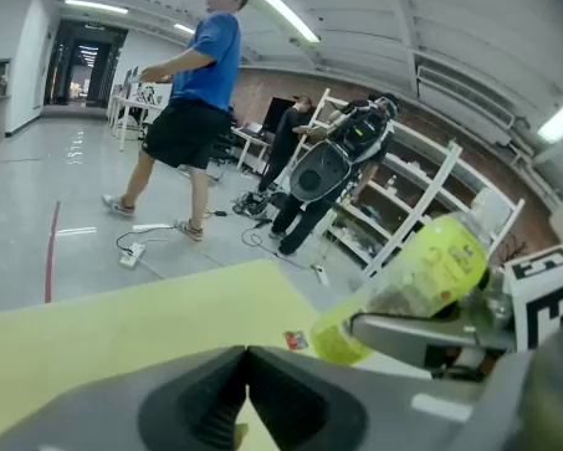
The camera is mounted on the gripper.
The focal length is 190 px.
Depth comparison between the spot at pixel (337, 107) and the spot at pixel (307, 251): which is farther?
the spot at pixel (337, 107)
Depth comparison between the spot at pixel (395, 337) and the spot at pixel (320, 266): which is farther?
the spot at pixel (320, 266)
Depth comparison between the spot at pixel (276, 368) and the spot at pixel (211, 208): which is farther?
the spot at pixel (211, 208)
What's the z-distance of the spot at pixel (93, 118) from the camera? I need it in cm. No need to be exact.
Maybe 315 cm.
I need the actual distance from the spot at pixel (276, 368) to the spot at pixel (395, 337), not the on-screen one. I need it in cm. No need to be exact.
I get 10 cm.
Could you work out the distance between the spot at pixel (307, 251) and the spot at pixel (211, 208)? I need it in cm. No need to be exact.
Roughly 114 cm.
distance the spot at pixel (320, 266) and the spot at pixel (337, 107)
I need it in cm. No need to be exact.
The distance is about 261 cm.
